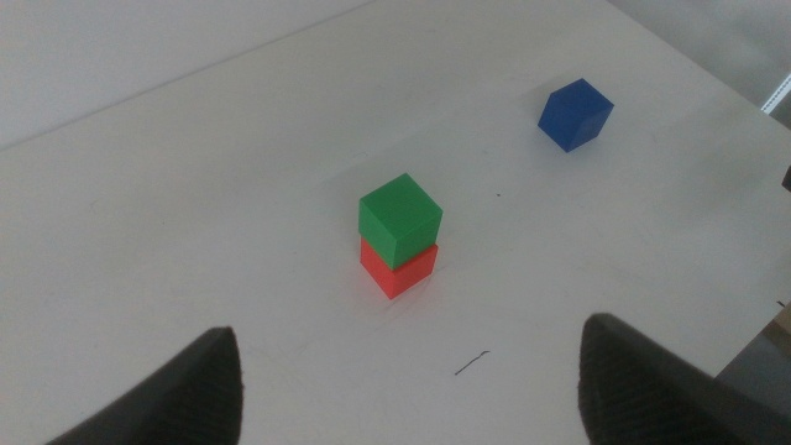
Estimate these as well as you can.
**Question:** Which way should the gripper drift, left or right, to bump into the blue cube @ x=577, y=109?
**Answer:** right

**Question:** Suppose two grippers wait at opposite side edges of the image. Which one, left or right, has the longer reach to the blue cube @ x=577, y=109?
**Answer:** left

